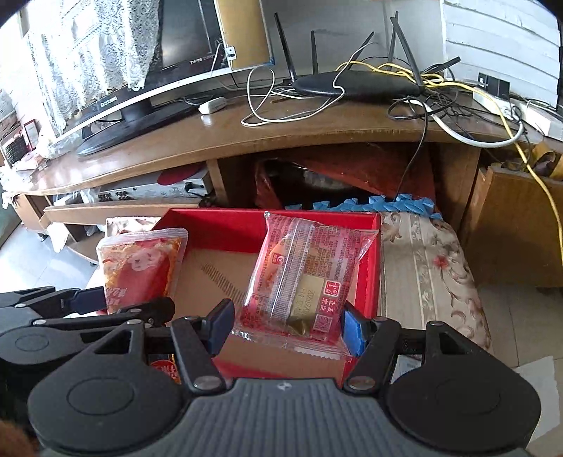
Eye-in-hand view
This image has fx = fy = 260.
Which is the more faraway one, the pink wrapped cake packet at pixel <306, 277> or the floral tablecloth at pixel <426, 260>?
floral tablecloth
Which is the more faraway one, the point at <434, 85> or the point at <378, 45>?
point at <378, 45>
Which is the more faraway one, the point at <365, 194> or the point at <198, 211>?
point at <365, 194>
